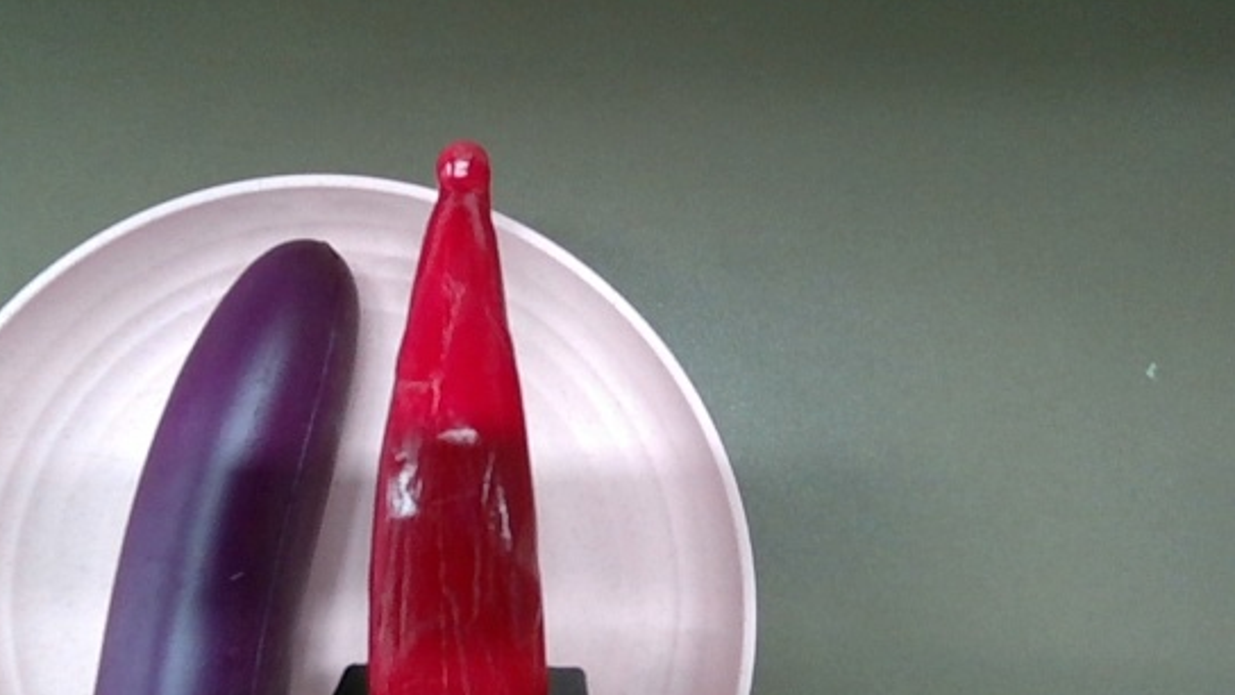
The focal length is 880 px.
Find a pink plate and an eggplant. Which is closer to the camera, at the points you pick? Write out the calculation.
Pink plate: at (23, 455), depth ≈ 21.1 cm
Eggplant: at (225, 516), depth ≈ 18.1 cm
Depths: 18.1 < 21.1
Closer: eggplant
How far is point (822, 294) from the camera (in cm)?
22.9
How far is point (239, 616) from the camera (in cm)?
18.1
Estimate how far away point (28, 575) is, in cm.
21.3
